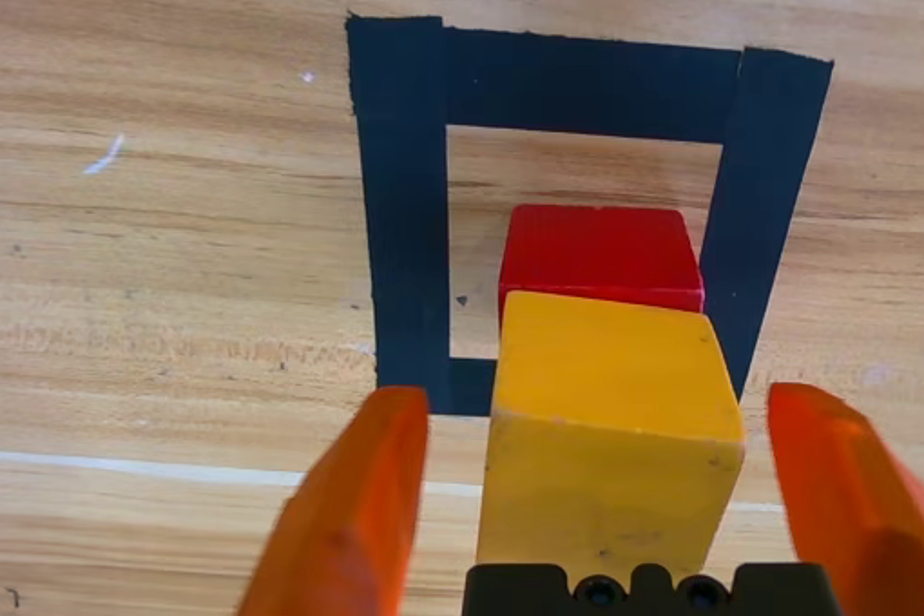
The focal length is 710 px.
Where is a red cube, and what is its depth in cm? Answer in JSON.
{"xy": [596, 259], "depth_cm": 14.5}
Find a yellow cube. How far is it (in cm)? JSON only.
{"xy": [613, 419], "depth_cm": 10.9}
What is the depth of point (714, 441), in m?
0.109
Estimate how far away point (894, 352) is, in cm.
19.1
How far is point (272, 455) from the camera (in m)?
0.213
